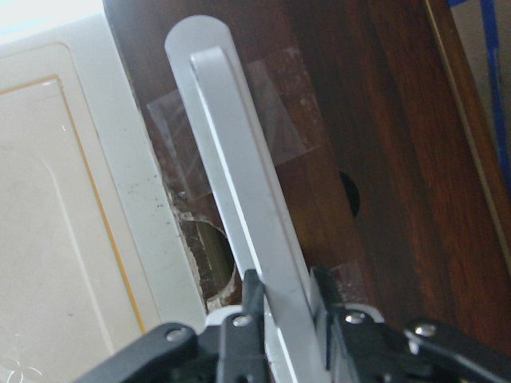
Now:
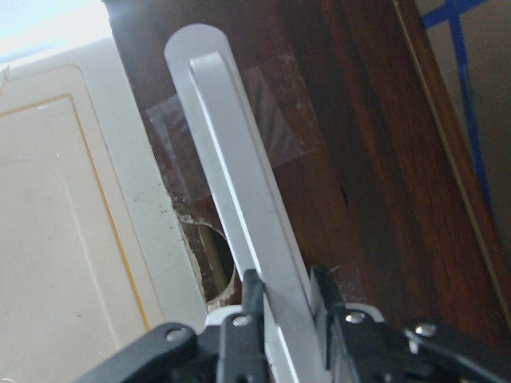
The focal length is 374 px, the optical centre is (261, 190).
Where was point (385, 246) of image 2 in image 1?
[398, 247]
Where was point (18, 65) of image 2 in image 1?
[1, 43]
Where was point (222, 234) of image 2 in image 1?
[223, 232]
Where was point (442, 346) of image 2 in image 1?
on the gripper
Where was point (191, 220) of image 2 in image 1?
[191, 218]
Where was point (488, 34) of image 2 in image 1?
out of view
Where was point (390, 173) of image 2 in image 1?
[406, 167]
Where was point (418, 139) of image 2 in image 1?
[439, 130]
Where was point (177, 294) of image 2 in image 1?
[174, 294]
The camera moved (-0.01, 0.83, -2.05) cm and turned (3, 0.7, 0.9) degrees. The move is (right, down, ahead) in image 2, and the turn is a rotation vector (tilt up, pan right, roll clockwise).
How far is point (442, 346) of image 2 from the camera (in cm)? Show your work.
Same point in image 1: it moves with the camera, so can't triangulate
Estimated depth ≈ 9.6 cm
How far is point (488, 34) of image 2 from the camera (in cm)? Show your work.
Same point in image 1: out of view, so can't triangulate
Estimated depth ≈ 21.3 cm
